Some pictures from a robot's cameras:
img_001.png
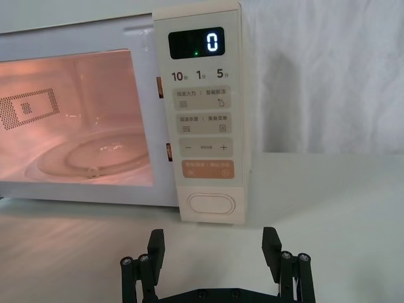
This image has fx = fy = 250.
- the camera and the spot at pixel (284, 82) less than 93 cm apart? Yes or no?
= yes
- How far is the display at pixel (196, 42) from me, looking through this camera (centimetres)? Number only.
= 22.8
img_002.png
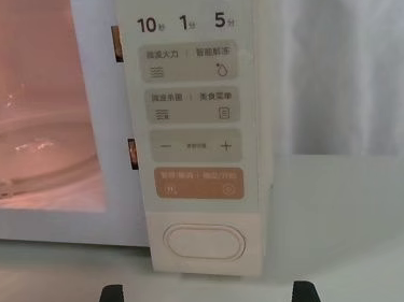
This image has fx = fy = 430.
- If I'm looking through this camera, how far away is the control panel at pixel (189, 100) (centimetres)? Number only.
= 25.7
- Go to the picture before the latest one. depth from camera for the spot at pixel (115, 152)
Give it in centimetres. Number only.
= 44.4
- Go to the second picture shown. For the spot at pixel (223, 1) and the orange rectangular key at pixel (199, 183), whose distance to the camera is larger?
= orange rectangular key at pixel (199, 183)
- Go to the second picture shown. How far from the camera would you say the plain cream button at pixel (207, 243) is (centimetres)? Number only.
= 29.5
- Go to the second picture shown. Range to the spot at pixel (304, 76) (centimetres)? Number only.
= 57.6
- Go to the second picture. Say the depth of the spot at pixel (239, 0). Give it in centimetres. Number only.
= 23.1
